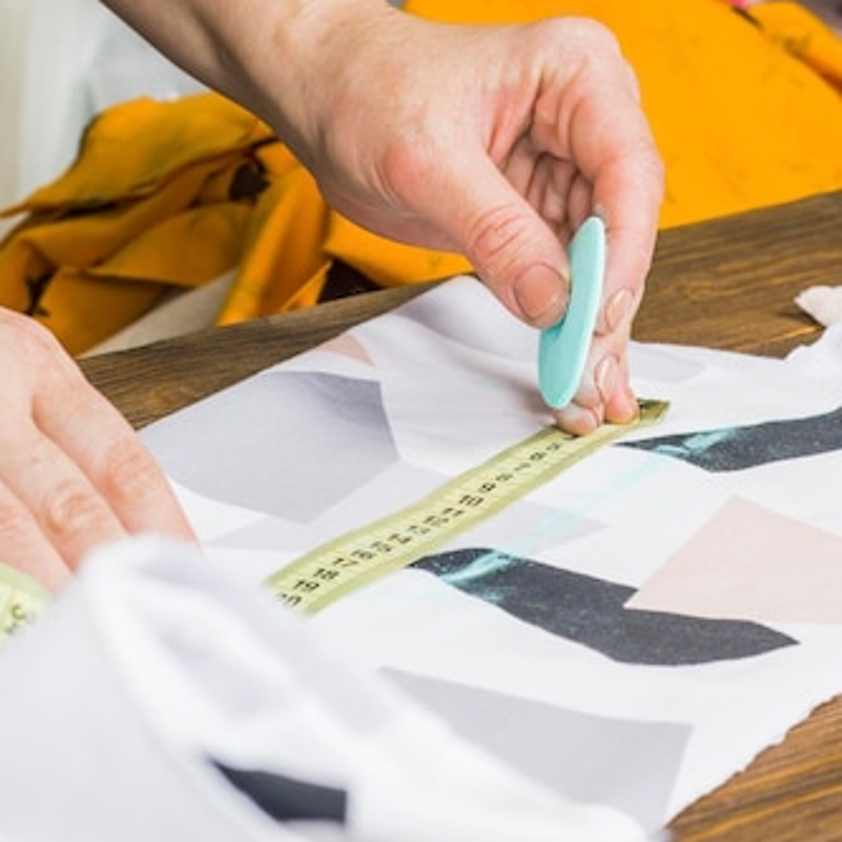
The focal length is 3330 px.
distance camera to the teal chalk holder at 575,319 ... 0.990 m
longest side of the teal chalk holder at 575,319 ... 0.057 m
